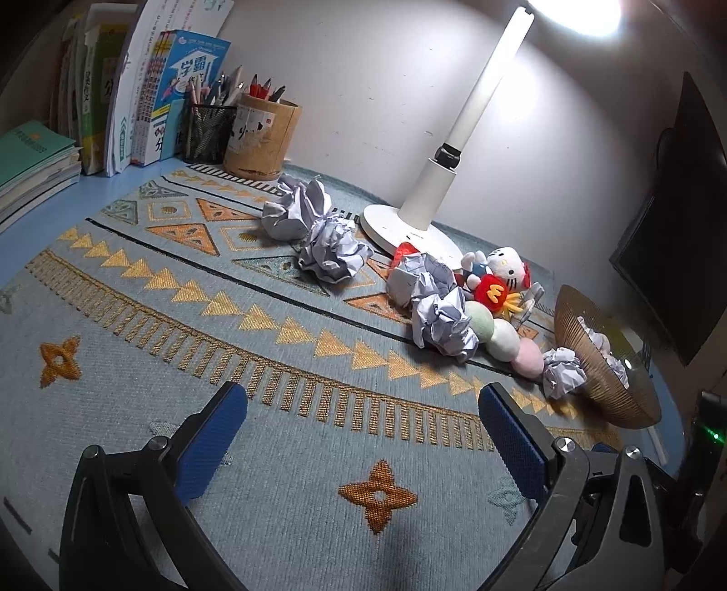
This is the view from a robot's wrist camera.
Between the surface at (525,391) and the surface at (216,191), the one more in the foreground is the surface at (525,391).
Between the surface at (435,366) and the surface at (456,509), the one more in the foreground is the surface at (456,509).
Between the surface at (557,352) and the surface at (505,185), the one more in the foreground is the surface at (557,352).
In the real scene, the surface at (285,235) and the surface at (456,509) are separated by 26.2cm, point to point.
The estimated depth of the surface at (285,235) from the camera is 25.5cm.
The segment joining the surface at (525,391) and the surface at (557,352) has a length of 5.9cm.
